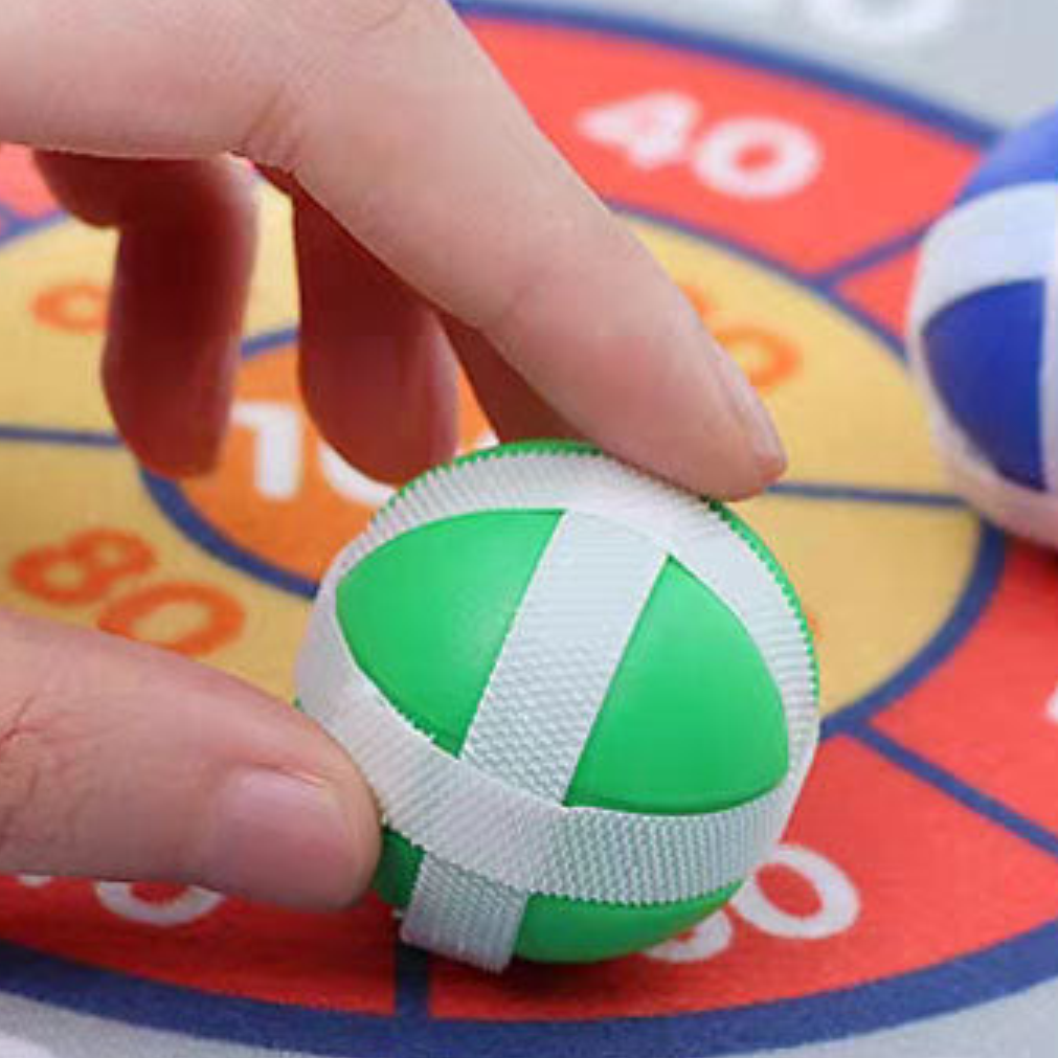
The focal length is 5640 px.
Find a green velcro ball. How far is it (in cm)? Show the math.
Location: (560, 701)
Opposite edges: (466, 456), (660, 940)
Span in pixels = √((660 - 466)² + (940 - 456)²) = 521 px
Physical span ≈ 3.6 cm
Depth = focal length · physical span / span in pixels = 5640 · 3.6 / 521 = 39.0 cm
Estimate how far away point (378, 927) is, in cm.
39.9
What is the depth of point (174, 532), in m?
0.436
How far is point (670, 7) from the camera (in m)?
0.521
